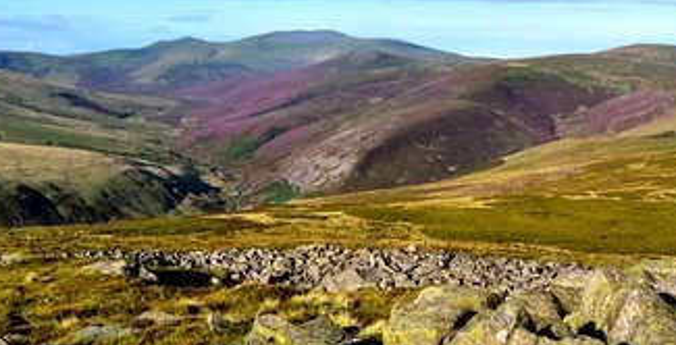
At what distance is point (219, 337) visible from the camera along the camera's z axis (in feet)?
102

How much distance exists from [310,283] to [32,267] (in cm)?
2246

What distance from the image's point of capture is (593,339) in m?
18.4

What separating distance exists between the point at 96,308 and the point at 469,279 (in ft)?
74.8

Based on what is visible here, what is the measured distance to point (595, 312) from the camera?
2148 centimetres

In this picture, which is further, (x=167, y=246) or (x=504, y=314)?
(x=167, y=246)

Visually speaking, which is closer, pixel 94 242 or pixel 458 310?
pixel 458 310

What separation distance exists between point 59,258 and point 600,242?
5282 cm

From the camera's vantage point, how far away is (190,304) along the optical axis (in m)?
39.4

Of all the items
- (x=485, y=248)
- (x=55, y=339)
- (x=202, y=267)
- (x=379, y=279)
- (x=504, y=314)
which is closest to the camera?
(x=504, y=314)

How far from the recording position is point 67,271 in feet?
171

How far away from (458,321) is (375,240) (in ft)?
184

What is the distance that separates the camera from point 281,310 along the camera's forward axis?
3670 cm

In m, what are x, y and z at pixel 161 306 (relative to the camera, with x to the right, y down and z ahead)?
(-8.98, 6.82, 39.20)

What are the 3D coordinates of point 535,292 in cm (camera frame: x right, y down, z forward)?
(621, 375, 2363)

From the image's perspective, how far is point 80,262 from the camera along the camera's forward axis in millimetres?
56414

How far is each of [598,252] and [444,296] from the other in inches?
2195

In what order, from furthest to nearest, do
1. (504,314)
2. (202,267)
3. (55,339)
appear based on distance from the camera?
(202,267), (55,339), (504,314)

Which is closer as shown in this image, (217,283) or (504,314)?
(504,314)

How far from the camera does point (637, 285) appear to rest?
20.4 m

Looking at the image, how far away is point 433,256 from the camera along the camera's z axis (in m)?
58.1

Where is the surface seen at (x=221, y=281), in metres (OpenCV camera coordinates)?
(-7.28, 6.84, 48.06)

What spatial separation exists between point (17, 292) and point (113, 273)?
20.0 feet
